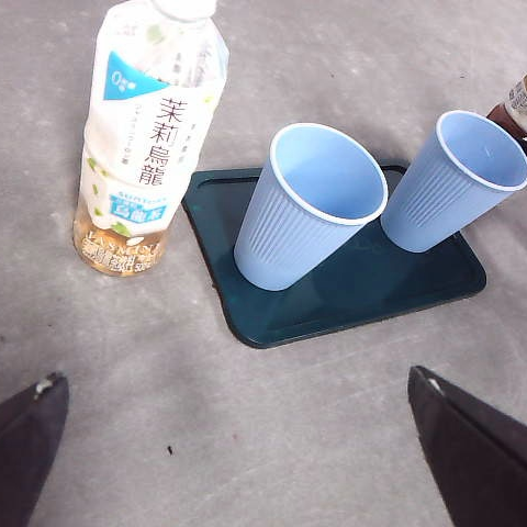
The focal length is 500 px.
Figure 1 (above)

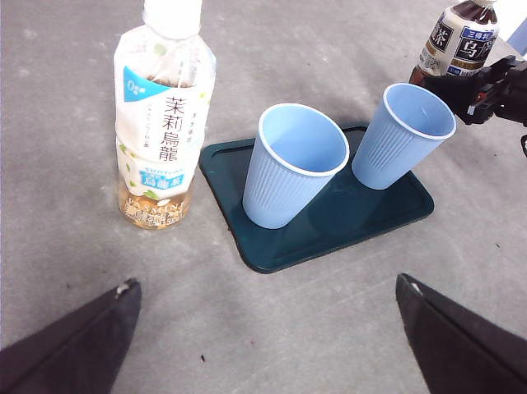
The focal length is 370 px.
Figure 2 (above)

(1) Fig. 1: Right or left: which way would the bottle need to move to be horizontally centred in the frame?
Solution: Right
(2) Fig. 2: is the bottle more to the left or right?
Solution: Left
